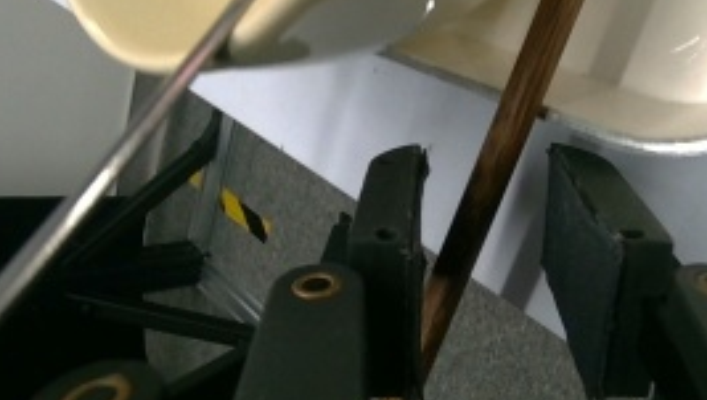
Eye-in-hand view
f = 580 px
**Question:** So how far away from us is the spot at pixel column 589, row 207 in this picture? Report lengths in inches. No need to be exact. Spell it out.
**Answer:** Three inches.

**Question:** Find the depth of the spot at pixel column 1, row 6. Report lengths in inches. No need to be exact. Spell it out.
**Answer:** Forty-seven inches.

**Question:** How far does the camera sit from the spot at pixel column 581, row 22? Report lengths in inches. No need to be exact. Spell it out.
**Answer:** Four inches.

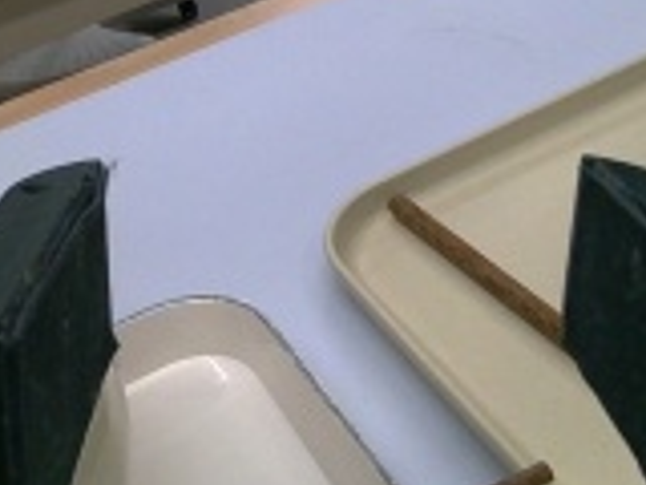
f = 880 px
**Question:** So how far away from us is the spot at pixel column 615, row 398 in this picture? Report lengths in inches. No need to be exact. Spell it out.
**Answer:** Four inches.

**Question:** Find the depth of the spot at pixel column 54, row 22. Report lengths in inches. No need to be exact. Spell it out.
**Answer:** Fifty-seven inches.

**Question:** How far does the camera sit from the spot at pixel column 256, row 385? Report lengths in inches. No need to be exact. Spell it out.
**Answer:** Ten inches.

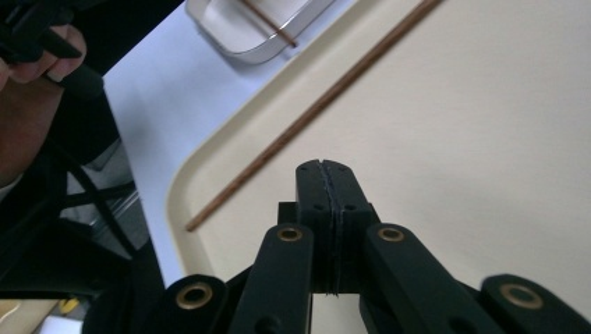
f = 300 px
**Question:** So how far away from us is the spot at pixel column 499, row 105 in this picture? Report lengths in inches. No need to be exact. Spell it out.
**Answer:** Five inches.

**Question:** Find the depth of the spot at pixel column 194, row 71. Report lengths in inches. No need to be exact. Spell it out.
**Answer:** Eleven inches.

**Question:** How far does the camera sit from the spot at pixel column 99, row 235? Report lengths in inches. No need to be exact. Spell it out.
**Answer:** Fifty-two inches.

